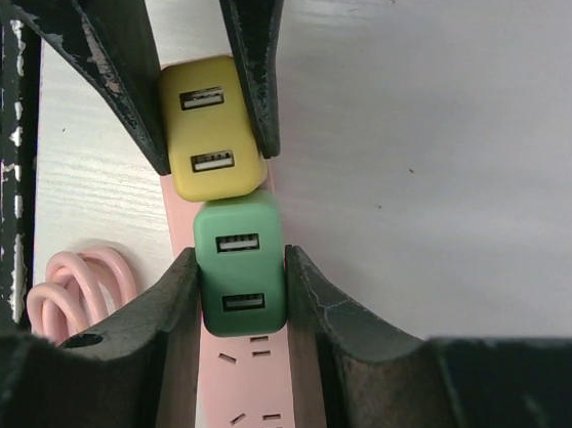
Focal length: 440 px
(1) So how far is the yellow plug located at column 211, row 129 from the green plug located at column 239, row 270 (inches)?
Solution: It comes to 1.6 in.
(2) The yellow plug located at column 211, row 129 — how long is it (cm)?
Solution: It's about 4.0 cm long.
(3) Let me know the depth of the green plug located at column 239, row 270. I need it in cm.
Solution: The green plug located at column 239, row 270 sits about 12.9 cm away.
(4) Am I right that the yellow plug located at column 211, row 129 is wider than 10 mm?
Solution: Yes
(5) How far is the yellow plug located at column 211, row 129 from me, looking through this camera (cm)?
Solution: Close to 12.4 cm.
